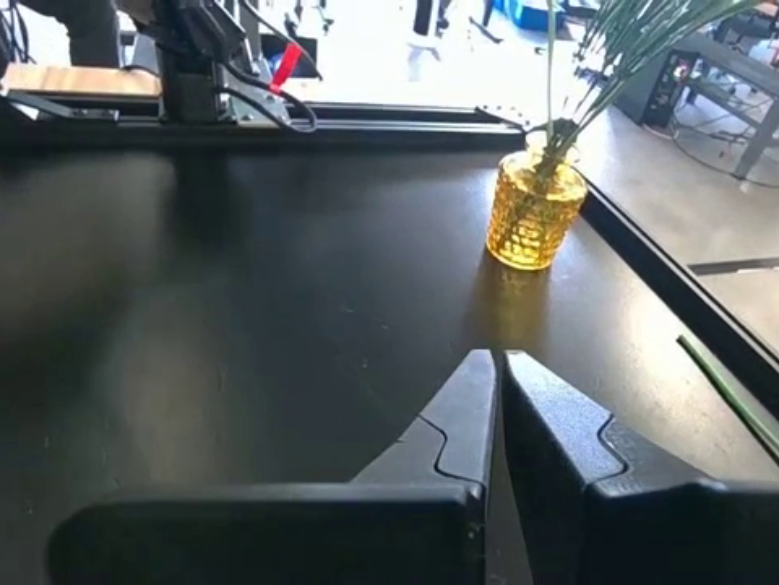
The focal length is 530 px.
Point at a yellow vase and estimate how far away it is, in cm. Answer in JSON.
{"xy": [537, 202], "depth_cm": 40.7}
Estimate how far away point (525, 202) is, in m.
0.413
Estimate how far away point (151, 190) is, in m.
0.427
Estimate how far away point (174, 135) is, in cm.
47.8
